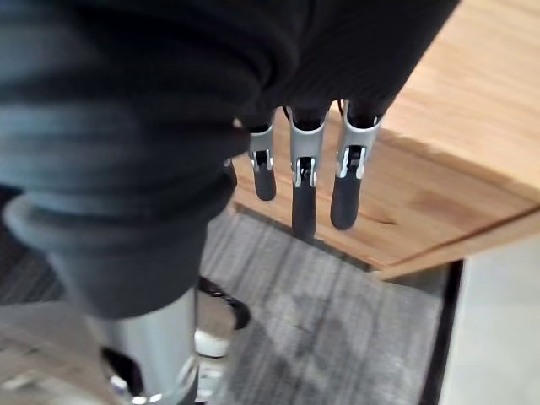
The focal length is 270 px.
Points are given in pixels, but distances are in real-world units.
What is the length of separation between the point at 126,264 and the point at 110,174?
0.027 metres

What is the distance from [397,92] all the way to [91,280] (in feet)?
0.357

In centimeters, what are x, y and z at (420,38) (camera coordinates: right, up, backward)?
(4.2, 4.6, -6.9)

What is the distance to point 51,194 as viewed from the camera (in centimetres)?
6.1

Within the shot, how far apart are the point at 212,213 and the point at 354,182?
102 mm

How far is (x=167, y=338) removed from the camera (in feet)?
0.350

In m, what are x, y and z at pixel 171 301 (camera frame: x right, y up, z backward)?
(-0.030, -0.030, -0.094)

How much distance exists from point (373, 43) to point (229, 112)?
40 mm

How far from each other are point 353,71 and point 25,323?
275 millimetres

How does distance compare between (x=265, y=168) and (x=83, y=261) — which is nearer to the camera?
(x=83, y=261)

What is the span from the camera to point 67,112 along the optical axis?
0.047 metres

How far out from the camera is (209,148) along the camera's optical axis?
6.3cm

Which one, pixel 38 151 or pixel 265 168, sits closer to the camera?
pixel 38 151

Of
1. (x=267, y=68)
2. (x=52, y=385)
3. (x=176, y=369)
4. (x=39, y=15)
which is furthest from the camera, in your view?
(x=52, y=385)

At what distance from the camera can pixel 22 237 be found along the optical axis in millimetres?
65

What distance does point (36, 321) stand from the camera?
21.0cm

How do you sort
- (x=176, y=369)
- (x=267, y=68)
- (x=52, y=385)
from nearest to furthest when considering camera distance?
1. (x=267, y=68)
2. (x=176, y=369)
3. (x=52, y=385)

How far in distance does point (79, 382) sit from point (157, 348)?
0.451ft

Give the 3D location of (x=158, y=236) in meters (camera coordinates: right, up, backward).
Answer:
(-0.025, -0.005, -0.068)

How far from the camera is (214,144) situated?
2.50 inches

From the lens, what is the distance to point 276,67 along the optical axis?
0.064m

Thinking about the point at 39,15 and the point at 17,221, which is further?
the point at 17,221

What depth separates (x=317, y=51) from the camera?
2.64 inches
